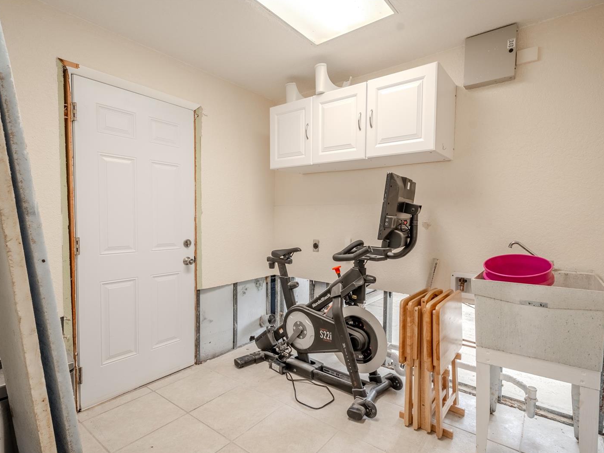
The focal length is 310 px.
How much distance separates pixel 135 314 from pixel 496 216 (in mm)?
2794

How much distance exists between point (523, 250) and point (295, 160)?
184 centimetres

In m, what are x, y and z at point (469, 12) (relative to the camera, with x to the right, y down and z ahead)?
(1.05, -1.34, 1.96)

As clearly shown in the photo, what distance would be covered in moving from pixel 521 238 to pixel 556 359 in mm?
857

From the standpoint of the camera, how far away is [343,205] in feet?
9.72

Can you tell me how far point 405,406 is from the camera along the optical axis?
202 cm

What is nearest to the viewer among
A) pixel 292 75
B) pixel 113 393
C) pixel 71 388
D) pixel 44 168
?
pixel 71 388

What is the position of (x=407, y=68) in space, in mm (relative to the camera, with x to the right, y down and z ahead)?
(865, -1300, 2574)

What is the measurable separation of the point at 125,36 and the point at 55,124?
0.84 meters

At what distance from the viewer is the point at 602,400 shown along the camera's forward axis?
190cm

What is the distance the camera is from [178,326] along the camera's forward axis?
2.77 m

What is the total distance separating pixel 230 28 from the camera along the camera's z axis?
2.17 meters

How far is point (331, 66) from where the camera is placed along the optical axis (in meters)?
2.69

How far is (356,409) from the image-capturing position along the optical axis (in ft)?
6.71

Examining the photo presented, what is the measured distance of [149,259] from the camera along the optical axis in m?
2.55

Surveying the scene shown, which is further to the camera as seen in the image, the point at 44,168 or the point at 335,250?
the point at 335,250

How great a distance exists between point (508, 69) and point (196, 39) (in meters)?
2.19

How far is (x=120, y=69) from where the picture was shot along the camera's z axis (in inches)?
90.7

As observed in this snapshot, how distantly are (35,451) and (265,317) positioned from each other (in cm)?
268

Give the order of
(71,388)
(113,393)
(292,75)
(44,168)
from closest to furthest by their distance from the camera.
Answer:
(71,388) → (44,168) → (113,393) → (292,75)

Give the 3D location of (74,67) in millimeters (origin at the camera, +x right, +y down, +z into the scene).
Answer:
(-1496, -1043, 2094)

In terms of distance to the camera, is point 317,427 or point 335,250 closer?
point 317,427

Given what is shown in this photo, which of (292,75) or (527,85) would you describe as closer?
(527,85)
